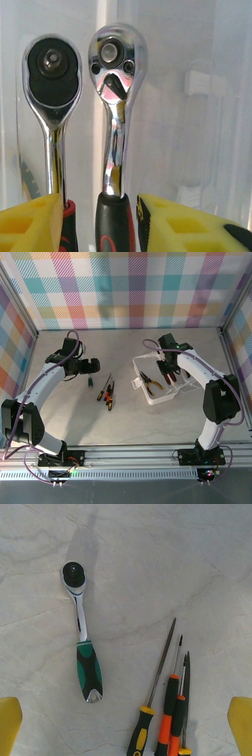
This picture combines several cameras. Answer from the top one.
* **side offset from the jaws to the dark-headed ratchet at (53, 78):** Left 21 mm.
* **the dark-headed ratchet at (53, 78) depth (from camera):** 92 mm.
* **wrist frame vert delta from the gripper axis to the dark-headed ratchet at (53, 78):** Up 51 mm.
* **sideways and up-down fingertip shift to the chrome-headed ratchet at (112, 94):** Right 6 mm, up 44 mm.
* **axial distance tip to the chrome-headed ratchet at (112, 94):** 24 mm.
